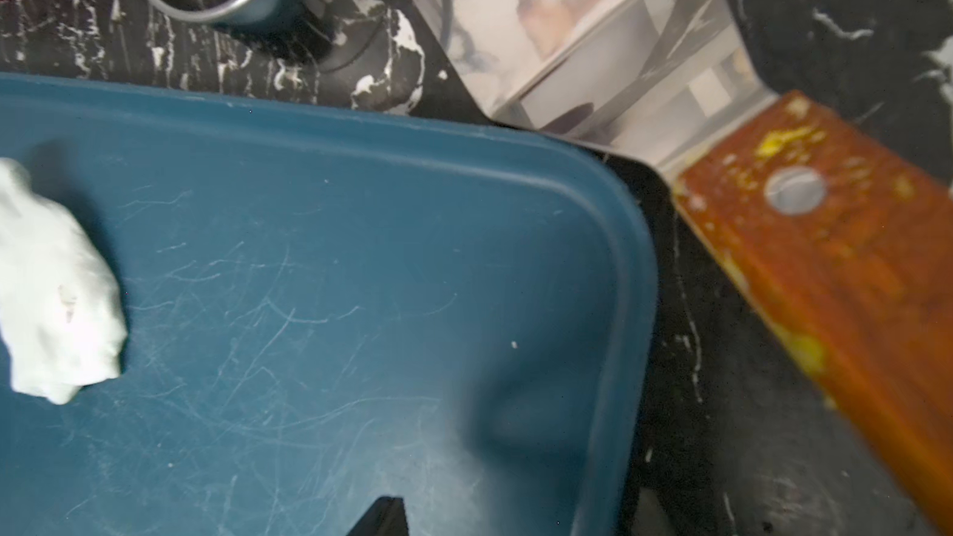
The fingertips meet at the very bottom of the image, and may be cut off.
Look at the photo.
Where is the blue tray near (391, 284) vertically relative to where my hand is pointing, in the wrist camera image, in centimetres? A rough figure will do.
up: 3

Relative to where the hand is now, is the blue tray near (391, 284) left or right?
left

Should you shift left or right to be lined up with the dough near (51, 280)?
left

